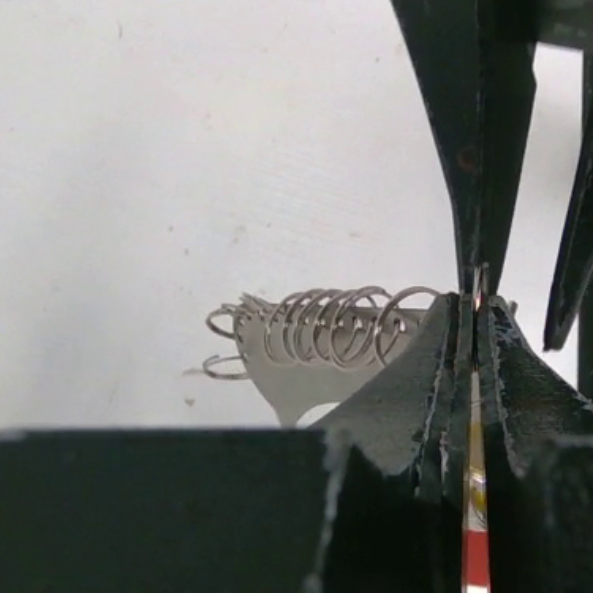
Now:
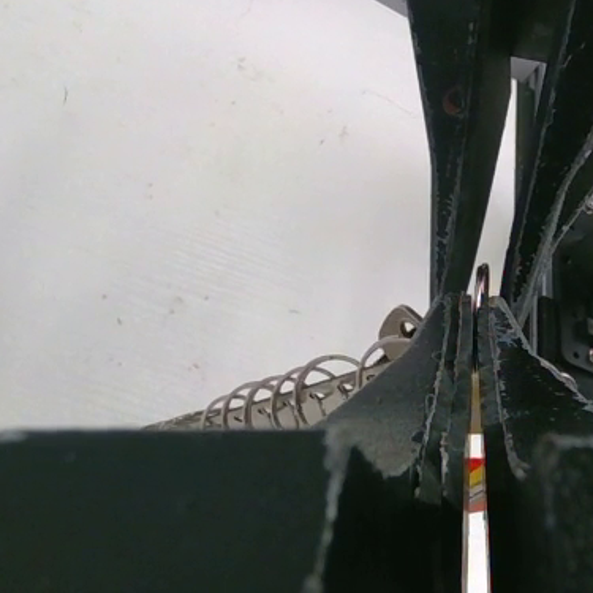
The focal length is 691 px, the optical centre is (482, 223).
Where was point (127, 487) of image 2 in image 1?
on the gripper
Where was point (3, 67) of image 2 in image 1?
[59, 6]
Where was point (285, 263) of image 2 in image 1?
[344, 186]
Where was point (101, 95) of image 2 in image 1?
[155, 27]
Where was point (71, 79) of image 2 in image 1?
[125, 13]
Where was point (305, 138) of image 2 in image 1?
[360, 56]
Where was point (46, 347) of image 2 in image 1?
[120, 278]
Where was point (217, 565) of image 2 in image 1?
on the gripper
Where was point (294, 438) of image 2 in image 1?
on the gripper
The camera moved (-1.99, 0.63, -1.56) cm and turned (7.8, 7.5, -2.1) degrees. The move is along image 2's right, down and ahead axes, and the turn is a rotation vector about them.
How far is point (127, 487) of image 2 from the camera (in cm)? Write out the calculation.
Same point in image 1: it moves with the camera, so can't triangulate
Estimated depth ≈ 3.3 cm
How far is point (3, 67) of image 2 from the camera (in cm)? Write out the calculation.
Same point in image 1: (59, 6)
Lens distortion: too large to triangulate
Estimated depth ≈ 42.2 cm
